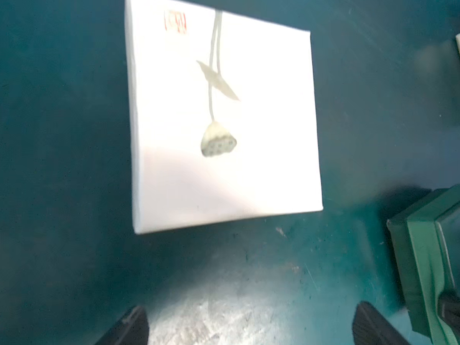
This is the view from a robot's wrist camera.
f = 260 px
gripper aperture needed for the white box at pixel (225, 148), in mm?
The span of the white box at pixel (225, 148) from edge to edge is 85 mm.
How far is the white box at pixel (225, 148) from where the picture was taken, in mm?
Looking through the camera, the white box at pixel (225, 148) is about 112 mm away.
